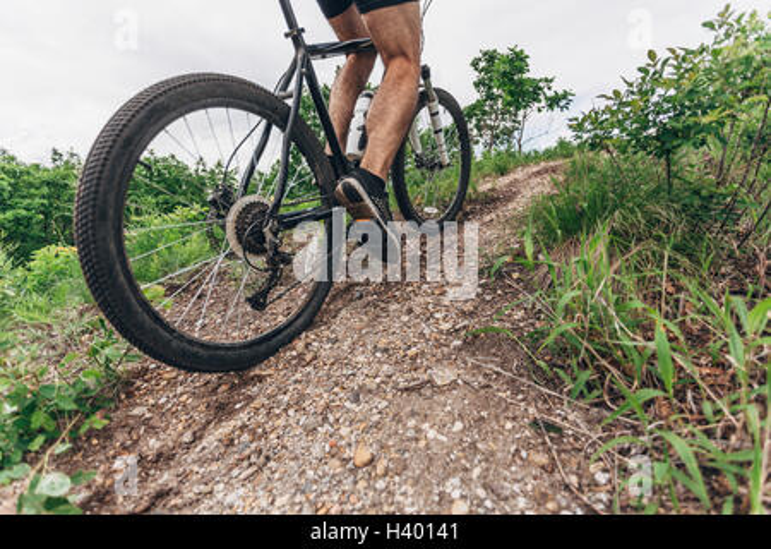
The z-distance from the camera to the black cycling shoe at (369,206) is 41.5 inches.
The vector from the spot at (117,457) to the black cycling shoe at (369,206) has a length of 28.8 inches.
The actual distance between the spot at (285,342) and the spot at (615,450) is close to 27.5 inches.
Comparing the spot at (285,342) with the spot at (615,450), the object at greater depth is the spot at (285,342).
